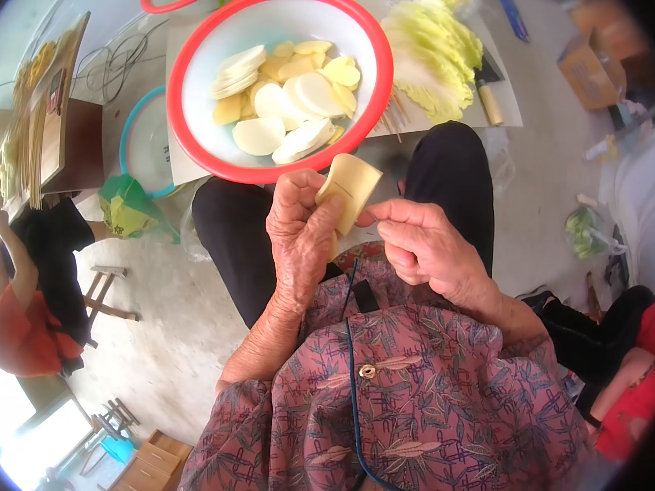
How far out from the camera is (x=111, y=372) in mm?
999

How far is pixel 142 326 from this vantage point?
88.7cm

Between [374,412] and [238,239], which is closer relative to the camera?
[374,412]

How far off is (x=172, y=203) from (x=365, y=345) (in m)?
0.829

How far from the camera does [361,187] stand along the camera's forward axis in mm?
234

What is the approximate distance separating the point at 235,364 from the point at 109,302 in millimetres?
1174

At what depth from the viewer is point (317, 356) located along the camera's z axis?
22.3 centimetres

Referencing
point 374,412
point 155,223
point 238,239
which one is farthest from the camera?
point 155,223

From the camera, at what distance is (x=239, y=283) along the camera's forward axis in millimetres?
351

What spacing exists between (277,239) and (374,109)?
0.755 ft

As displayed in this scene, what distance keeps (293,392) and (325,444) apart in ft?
0.213

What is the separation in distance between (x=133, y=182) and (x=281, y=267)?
1.940 feet

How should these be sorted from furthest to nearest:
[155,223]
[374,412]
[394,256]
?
[155,223], [394,256], [374,412]

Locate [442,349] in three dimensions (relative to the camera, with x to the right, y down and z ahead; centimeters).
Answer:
(11.2, 10.1, 21.1)

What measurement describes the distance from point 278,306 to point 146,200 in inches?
23.54

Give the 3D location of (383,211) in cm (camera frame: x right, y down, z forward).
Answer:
(5.4, -3.3, 23.8)

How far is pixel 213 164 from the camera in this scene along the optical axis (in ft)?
1.087

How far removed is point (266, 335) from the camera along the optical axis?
0.264 meters

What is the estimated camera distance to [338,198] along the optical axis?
238 mm

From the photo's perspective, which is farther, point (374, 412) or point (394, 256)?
point (394, 256)

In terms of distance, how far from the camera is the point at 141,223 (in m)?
0.575

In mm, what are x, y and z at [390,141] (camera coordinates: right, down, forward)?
(194, -313, 705)
